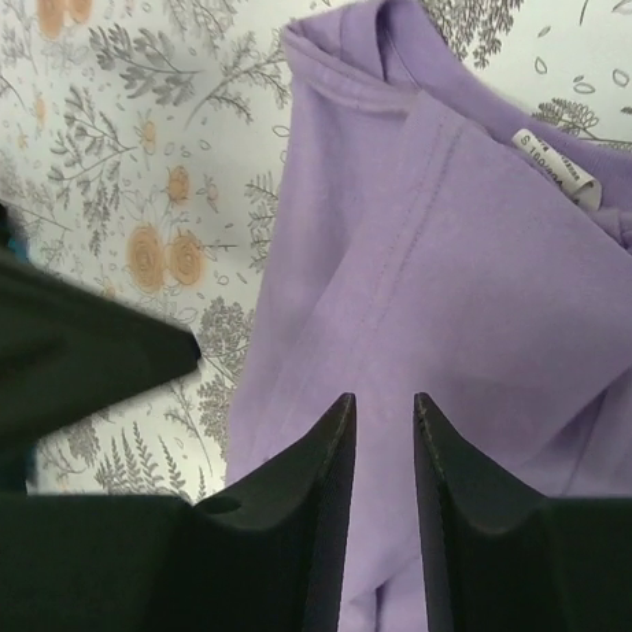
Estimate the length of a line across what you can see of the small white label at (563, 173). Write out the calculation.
Actual size ≈ 3.3 cm
Edges: (515, 134), (599, 202)
Size in pixels = √((599 - 515)² + (202 - 134)²) = 108 px
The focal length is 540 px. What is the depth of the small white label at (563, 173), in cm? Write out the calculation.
Depth = focal length · actual size / size in pixels = 540 · 3.3 / 108 = 16.5 cm
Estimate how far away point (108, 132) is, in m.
0.318
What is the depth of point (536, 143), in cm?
16.0
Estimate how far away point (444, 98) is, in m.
0.183
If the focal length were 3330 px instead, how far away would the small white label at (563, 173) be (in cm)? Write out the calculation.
Depth = focal length · actual size / size in pixels = 3330 · 3.3 / 108 = 101.8 cm
